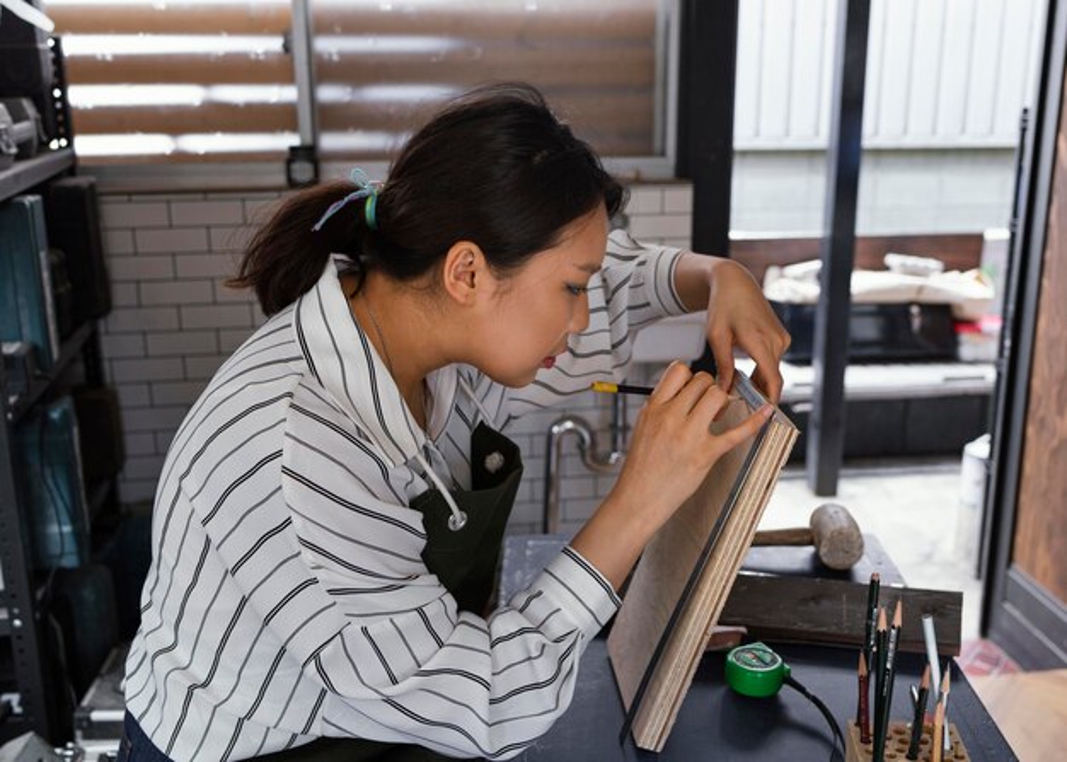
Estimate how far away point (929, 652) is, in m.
1.19
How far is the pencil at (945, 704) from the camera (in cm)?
125.9
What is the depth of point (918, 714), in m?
1.25
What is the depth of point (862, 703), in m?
1.31
